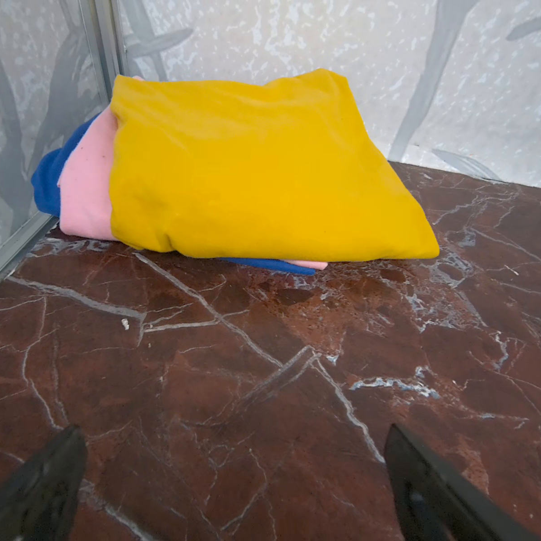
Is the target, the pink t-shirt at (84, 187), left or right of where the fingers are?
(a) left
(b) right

(a)

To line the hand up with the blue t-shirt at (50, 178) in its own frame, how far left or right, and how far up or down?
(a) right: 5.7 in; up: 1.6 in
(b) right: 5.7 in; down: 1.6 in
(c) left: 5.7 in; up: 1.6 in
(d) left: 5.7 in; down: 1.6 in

(c)

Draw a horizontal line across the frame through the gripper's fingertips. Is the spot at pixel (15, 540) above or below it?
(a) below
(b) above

(a)

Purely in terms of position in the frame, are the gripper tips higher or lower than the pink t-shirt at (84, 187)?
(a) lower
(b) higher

(a)

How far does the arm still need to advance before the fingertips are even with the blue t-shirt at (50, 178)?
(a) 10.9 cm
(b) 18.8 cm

(b)

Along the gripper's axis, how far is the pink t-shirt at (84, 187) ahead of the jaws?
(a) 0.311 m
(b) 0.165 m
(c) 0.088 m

(b)

